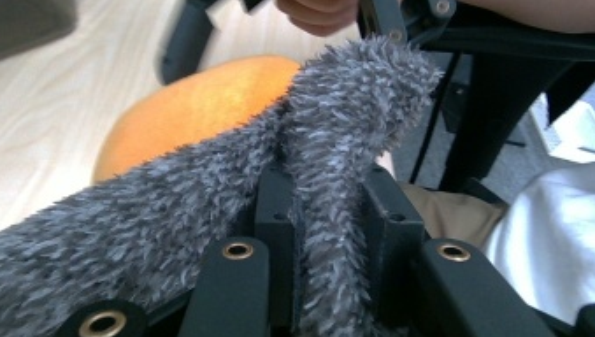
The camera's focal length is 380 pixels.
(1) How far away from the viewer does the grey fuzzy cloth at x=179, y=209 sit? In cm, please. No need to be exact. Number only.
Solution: 9
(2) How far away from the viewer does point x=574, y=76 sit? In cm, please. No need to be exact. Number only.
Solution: 109
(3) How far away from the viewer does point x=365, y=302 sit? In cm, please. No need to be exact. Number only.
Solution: 8
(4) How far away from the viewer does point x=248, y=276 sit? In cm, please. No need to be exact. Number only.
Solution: 6
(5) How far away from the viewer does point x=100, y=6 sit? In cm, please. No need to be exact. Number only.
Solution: 34
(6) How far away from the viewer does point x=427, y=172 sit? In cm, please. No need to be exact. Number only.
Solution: 120
